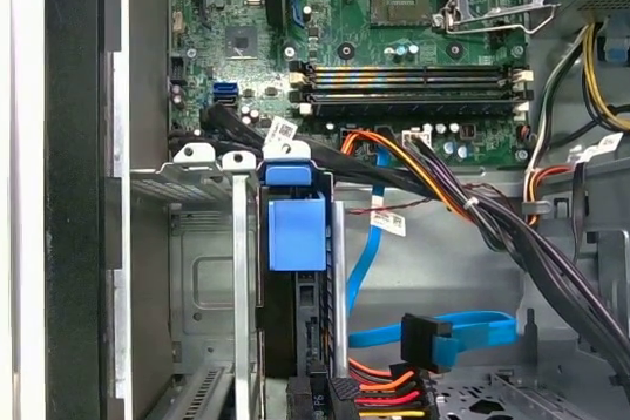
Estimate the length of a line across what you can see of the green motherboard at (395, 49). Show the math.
True size ≈ 24.4 cm
Edge pixels: (171, 49), (526, 49)
Apparent size = 526 − 171 = 355 px
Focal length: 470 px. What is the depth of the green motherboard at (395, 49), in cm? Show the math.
Distance = focal length × true size / apparent size = 470 × 24.4 / 355 = 32.3 cm
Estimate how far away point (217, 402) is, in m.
0.242
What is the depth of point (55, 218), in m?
0.154
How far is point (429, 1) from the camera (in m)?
0.319
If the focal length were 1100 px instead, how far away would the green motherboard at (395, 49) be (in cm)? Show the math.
Distance = focal length × true size / apparent size = 1100 × 24.4 / 355 = 75.6 cm
